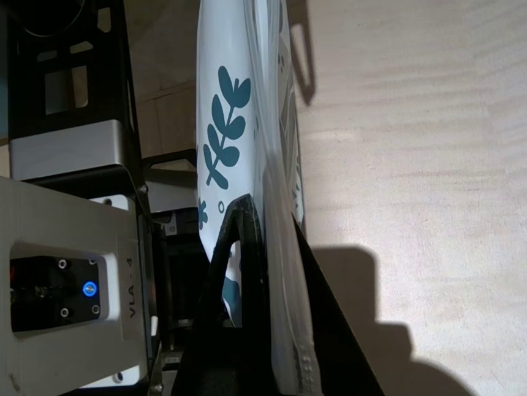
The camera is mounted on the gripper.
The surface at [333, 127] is 0.0 cm above the work surface.
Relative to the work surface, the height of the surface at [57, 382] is 2.5 cm.
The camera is 26.8 cm above the work surface.
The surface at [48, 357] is 3.5 cm above the work surface.
